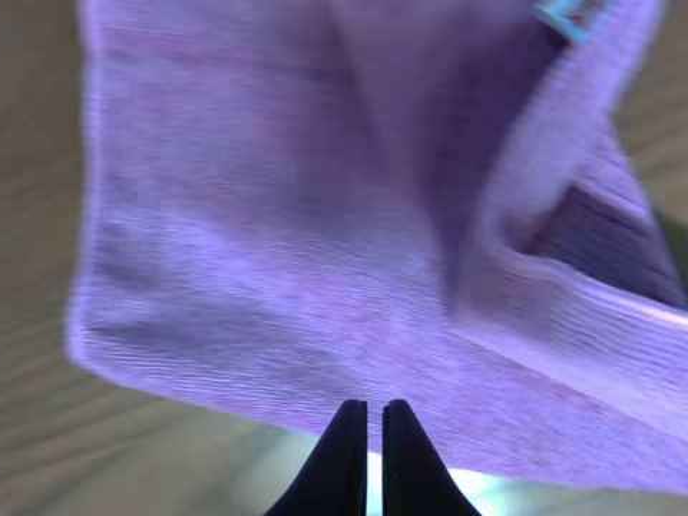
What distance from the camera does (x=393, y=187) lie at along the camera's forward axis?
15.2cm

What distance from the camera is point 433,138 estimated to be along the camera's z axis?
0.148 meters

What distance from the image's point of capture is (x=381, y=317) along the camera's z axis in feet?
0.517

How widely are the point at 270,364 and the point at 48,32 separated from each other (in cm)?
13.3

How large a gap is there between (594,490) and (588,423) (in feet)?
0.125

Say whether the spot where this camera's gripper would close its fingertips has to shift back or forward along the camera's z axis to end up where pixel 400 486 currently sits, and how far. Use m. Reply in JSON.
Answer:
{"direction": "back", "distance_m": 0.035}

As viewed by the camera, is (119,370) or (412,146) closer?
(412,146)

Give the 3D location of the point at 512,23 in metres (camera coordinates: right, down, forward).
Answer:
(0.053, -0.073, 0.142)

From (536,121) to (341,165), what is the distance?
61mm

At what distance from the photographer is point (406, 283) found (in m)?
0.155

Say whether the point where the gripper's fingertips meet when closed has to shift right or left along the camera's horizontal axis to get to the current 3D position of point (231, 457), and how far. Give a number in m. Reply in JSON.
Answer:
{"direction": "left", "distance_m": 0.047}

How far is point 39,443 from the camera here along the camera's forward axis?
18.3 cm

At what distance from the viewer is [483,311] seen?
0.146 metres

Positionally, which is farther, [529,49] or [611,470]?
[611,470]

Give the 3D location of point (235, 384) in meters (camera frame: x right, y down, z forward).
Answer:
(-0.038, 0.044, 0.165)

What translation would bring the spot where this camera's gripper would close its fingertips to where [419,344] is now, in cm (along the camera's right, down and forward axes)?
(2.1, -0.4, 6.3)

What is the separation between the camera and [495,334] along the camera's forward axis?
0.148 m

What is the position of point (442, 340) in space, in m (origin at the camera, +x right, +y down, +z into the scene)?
(0.034, 0.028, 0.157)

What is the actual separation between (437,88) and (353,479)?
0.392 feet

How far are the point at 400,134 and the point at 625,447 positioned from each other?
0.134 m

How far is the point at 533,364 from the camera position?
14.9cm

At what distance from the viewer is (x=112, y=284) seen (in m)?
0.164

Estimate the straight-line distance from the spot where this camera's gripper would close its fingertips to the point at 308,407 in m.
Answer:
0.074

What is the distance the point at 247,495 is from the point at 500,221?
14.0cm
